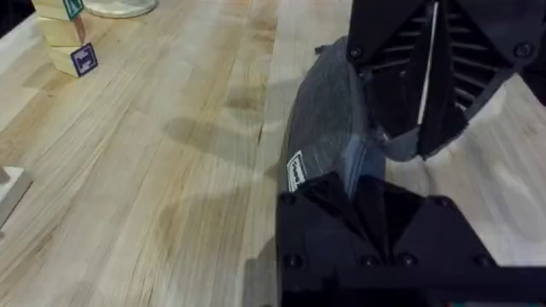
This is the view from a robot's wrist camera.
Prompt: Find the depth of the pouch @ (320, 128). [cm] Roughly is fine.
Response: Around 21 cm.

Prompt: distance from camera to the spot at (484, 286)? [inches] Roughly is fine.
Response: 4 in from the camera.

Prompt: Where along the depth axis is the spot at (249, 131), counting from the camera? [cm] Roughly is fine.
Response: I'd say 32 cm.

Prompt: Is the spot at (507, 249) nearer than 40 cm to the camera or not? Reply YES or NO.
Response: YES

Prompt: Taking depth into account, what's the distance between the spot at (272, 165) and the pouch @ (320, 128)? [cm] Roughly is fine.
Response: That's roughly 9 cm.

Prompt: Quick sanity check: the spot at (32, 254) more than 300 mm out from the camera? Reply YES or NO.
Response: NO

